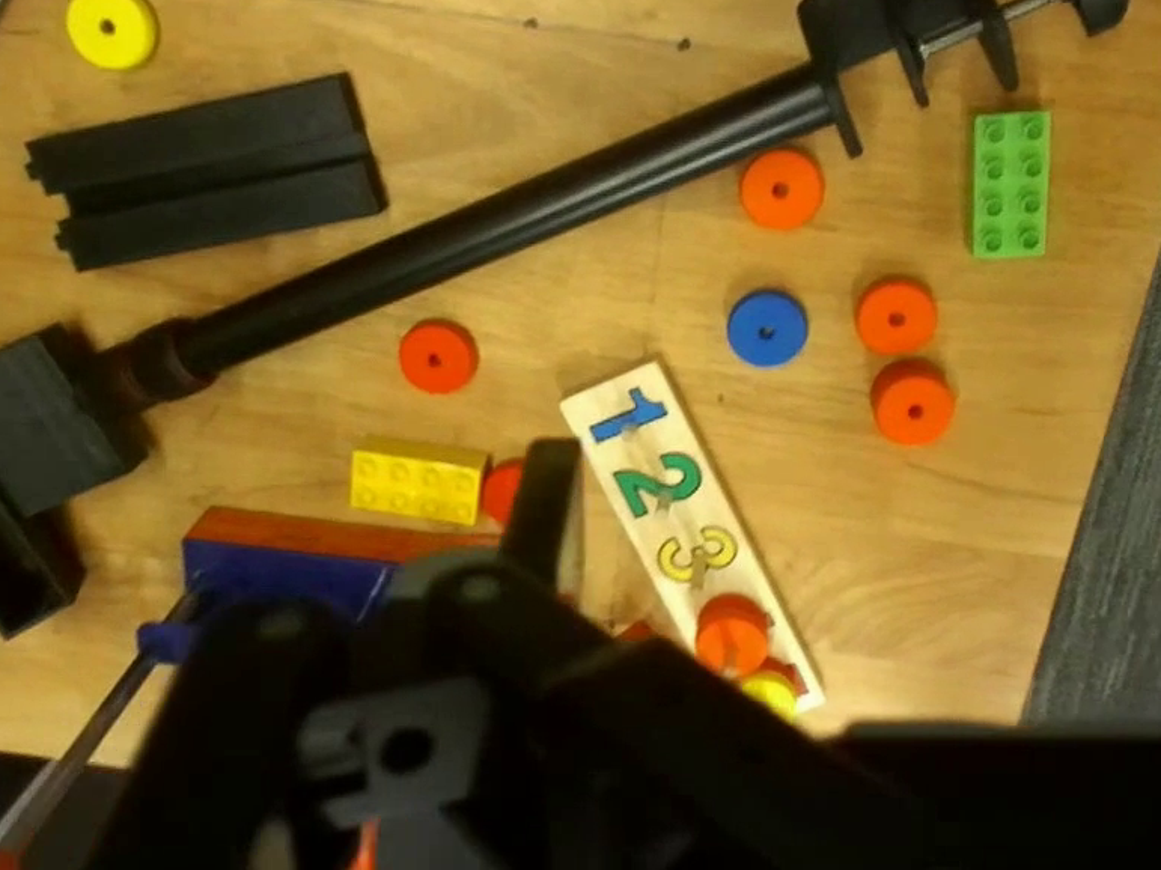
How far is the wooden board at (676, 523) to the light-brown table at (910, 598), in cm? Looks like 13.1 centimetres.
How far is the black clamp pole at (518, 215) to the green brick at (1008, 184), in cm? Looks like 21.2 centimetres.
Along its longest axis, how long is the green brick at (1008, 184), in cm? Around 6.4 centimetres, longest side.
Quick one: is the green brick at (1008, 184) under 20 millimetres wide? No.
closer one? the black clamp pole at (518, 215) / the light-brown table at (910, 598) The closer one is the black clamp pole.
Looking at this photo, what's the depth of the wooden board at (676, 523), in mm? It's about 560 millimetres away.
